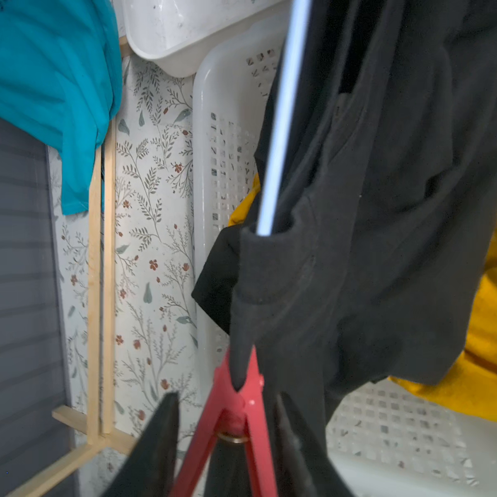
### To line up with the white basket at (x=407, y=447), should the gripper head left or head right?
right

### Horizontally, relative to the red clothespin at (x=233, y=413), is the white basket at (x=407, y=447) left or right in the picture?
right

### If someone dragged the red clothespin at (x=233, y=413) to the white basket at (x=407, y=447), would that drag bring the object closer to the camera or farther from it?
farther

